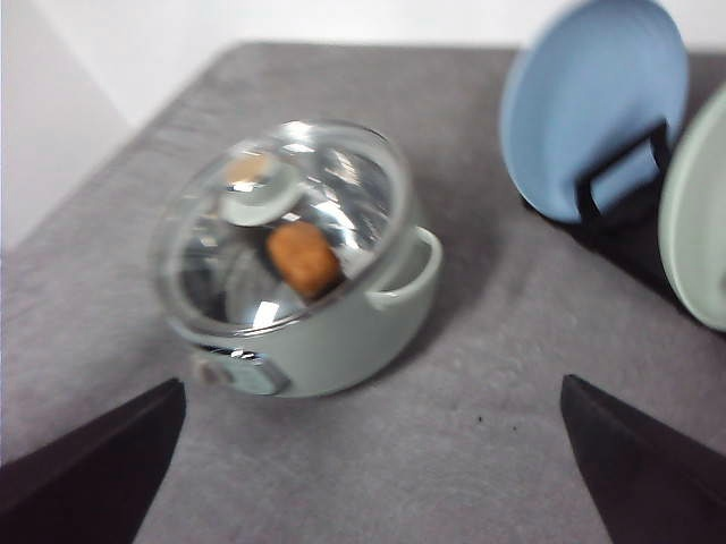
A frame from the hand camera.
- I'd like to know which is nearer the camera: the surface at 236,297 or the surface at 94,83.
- That's the surface at 236,297.
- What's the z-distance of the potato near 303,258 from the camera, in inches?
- Looks like 18.3 inches.
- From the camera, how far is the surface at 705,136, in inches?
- The camera is 12.9 inches from the surface at 705,136.
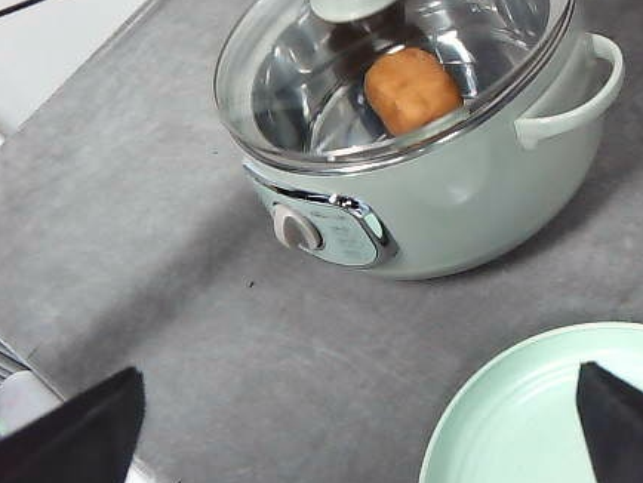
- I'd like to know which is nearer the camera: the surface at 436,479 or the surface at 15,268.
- That's the surface at 436,479.
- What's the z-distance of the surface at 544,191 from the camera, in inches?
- Looks like 15.8 inches.
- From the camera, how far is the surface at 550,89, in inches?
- The camera is 14.3 inches from the surface at 550,89.
